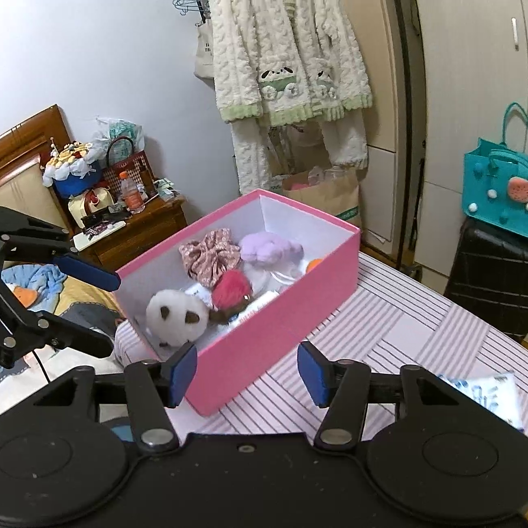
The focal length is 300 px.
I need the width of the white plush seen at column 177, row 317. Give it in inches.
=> I'd say 3 in.
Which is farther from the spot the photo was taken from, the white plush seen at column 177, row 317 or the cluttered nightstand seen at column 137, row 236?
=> Farther: the cluttered nightstand
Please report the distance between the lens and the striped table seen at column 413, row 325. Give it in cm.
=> About 36 cm.
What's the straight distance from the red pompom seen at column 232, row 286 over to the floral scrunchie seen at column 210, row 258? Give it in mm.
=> They're about 50 mm apart.
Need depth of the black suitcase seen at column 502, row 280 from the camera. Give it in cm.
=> 62 cm from the camera.
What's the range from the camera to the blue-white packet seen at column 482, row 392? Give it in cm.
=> 24 cm, roughly.
